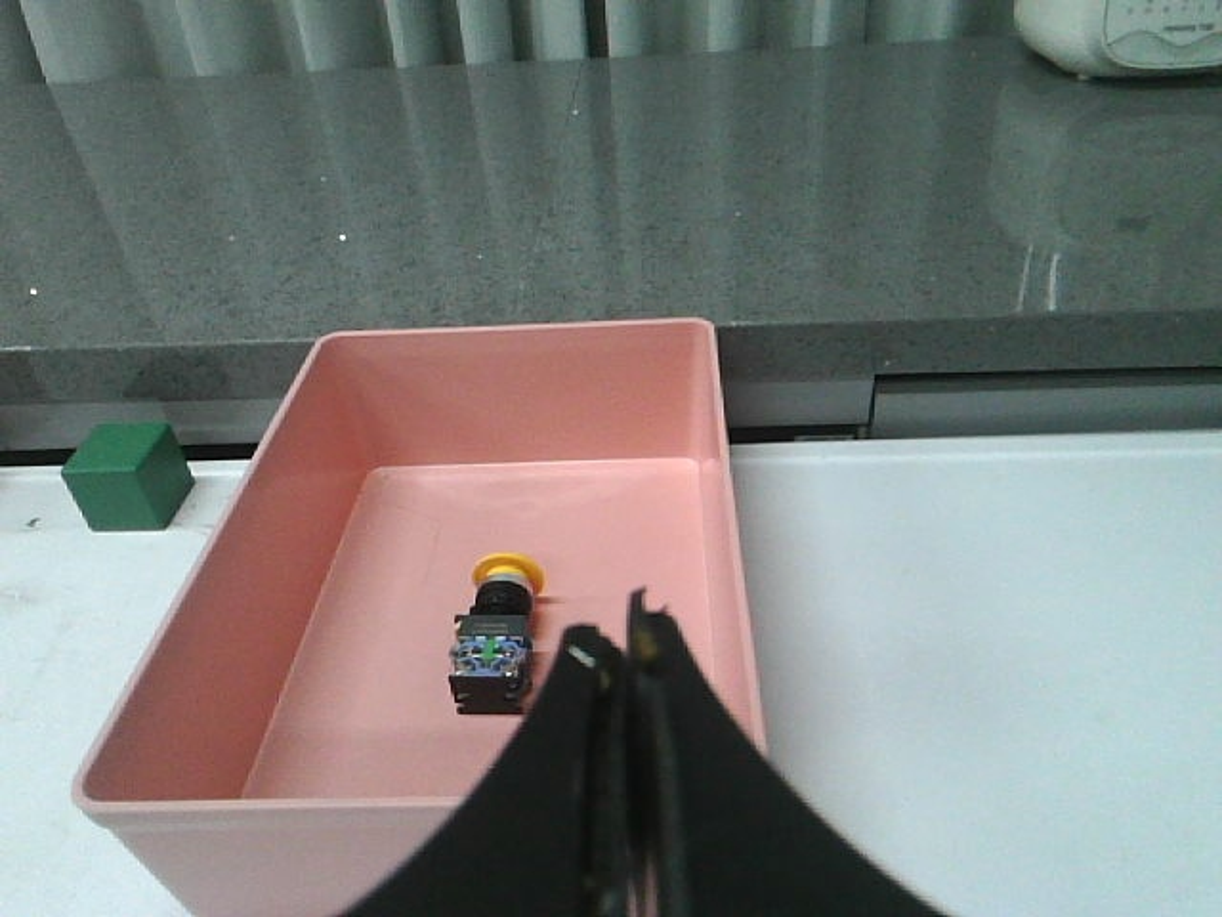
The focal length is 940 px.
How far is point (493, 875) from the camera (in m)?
0.066
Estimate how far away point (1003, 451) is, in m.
0.602
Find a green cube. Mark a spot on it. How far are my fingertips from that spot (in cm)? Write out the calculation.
Where the fingertips would meet: pixel (629, 694), depth ≈ 11.7 cm
Green cube: pixel (128, 478), depth ≈ 56.7 cm
Ahead = object depth - fingertip depth = 56.7 - 11.7 = 45.0 cm
Right of the fingertips ≈ -28.8 cm
Down from the fingertips ≈ -0.7 cm
Total distance = √(ahead² + right² + down²) = √(45.0² + (-28.8)² + (-0.7)²) = 53.4 cm
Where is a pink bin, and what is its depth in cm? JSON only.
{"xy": [287, 746], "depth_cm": 45.1}
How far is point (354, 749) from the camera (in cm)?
44.7
